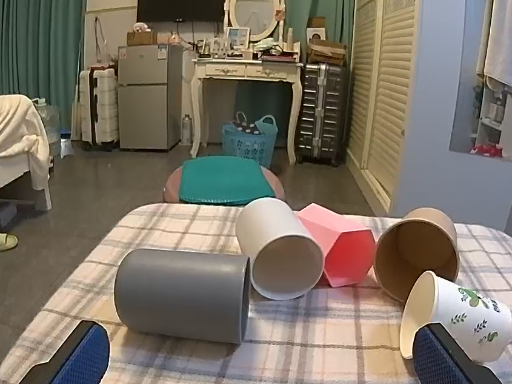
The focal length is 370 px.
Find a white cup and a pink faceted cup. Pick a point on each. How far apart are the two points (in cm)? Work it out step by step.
White cup: pixel (279, 255), depth ≈ 33.7 cm
Pink faceted cup: pixel (336, 250), depth ≈ 35.3 cm
Difference across the image ≈ 5.6 cm
Depth difference = 35.3 − 33.7 = 1.6 cm
Total distance = √(difference across the image² + depth difference²) = √(5.6² + 1.6²) = 5.8 cm
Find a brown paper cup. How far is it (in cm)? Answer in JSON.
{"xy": [418, 250], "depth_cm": 40.4}
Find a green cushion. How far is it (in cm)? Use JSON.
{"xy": [226, 181], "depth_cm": 78.6}
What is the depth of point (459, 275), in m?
0.393
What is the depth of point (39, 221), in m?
1.565
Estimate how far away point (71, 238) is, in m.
1.443
